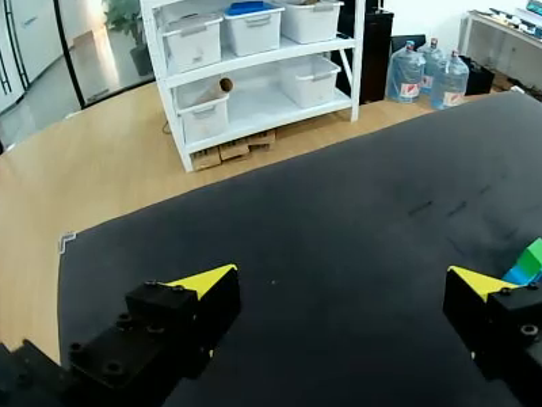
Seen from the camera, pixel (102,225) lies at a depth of 40.3 cm.
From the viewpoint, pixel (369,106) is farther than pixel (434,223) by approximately 153.6 cm.
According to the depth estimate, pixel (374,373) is 22.7 cm from the camera.
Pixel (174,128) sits 143.3 cm from the camera.
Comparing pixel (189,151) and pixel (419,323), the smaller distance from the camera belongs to pixel (419,323).
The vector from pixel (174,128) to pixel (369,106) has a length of 133.4 cm.
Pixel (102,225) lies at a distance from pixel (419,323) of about 45.6 cm.
